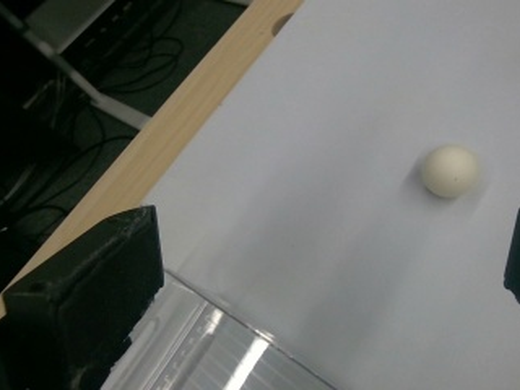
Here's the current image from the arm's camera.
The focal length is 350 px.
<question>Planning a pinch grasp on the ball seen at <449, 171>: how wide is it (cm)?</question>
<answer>4 cm</answer>
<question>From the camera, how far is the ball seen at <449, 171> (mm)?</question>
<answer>246 mm</answer>
